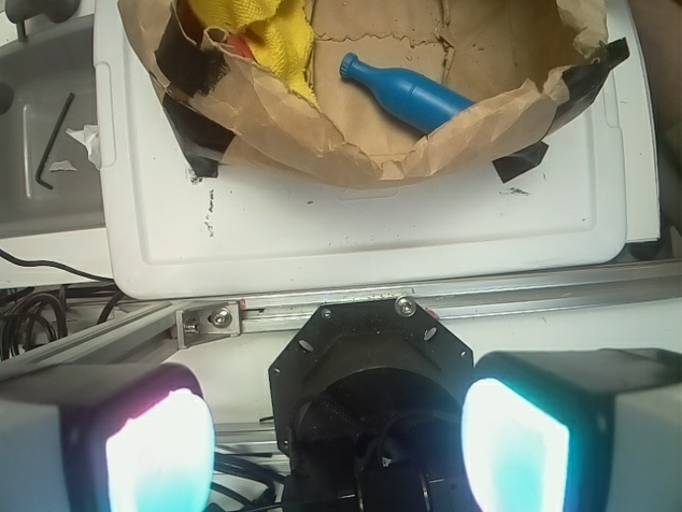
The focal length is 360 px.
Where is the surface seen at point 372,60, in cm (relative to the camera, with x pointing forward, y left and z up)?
(27.9, -2.6, 15.5)

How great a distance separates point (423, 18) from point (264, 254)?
228mm

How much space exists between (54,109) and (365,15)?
1.028ft

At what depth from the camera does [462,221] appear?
0.975 ft

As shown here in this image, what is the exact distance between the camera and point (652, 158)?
0.29m

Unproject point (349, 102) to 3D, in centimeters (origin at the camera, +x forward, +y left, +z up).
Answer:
(28.5, -0.7, 12.3)

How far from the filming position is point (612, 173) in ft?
0.96

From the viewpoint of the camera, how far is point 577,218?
296 millimetres

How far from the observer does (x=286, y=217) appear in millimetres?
299

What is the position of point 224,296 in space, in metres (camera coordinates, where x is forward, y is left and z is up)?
(0.295, 0.098, -0.034)

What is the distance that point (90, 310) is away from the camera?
311 millimetres

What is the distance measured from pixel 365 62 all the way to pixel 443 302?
0.668ft

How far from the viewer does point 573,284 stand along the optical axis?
299mm

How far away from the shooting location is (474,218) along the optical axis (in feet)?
0.97

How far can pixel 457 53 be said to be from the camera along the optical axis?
276 mm

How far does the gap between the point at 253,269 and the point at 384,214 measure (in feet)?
0.39

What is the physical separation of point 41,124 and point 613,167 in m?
0.54
